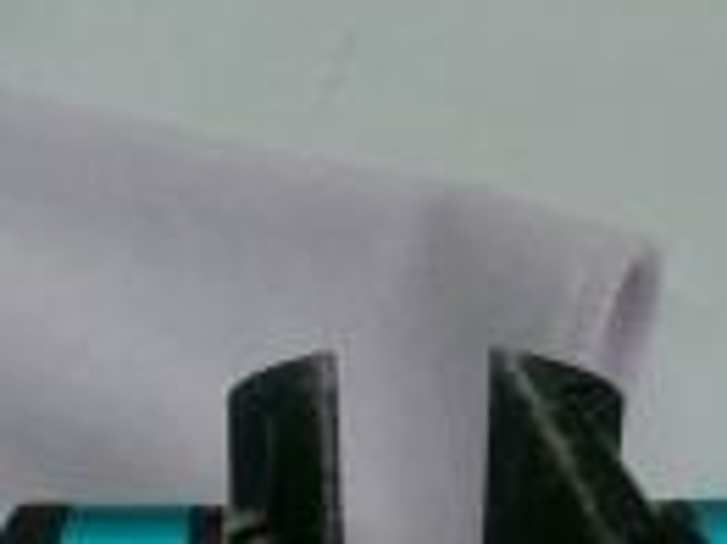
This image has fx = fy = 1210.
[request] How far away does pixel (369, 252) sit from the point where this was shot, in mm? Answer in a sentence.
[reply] In camera coordinates, pixel (369, 252) has a depth of 210 mm.
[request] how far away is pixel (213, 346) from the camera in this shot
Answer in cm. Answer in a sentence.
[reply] In this image, the depth of pixel (213, 346) is roughly 19.6 cm.
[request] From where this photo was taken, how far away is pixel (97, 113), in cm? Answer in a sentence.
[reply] The distance between the lens and pixel (97, 113) is 23.3 cm.
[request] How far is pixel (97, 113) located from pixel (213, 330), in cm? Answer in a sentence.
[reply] The actual distance between pixel (97, 113) and pixel (213, 330) is close to 5.9 cm.
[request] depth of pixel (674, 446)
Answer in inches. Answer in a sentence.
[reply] From the viewpoint of this photo, pixel (674, 446) is 7.2 in away.
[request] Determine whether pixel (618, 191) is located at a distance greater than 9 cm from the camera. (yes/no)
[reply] Yes
